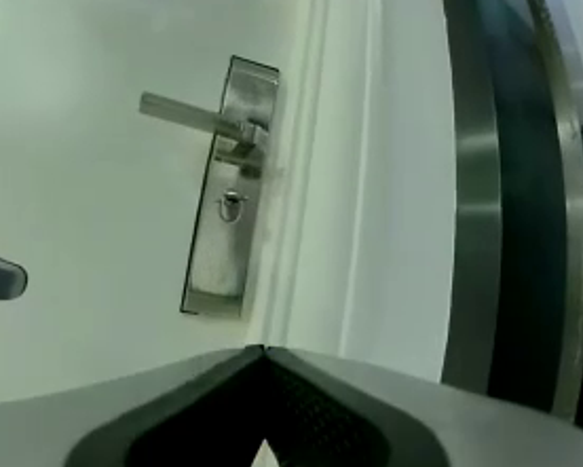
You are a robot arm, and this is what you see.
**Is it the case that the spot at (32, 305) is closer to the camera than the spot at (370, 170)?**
Yes.

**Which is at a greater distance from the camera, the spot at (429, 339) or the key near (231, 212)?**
spot at (429, 339)

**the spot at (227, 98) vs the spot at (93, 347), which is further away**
spot at (227, 98)

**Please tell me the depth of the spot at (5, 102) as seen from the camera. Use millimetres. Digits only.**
269

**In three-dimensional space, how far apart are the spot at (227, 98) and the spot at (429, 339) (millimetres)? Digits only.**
440

